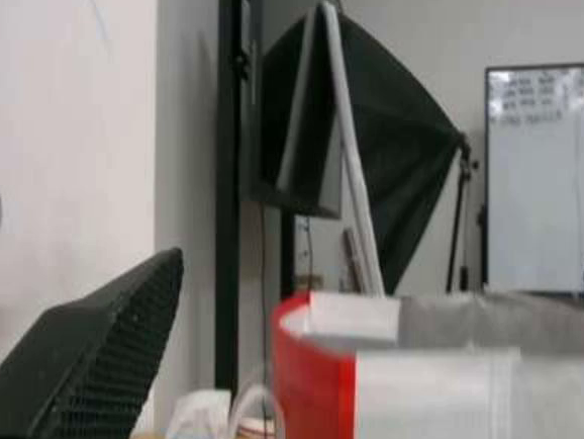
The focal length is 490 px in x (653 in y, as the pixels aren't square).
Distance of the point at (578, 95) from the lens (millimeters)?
2295 millimeters

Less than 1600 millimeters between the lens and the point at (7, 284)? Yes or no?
Yes

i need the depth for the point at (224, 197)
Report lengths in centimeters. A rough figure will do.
101 centimeters

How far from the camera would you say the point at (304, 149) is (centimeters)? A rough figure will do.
115 centimeters

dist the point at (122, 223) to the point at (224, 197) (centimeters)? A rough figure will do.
20 centimeters

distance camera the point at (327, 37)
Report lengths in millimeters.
1310 millimeters

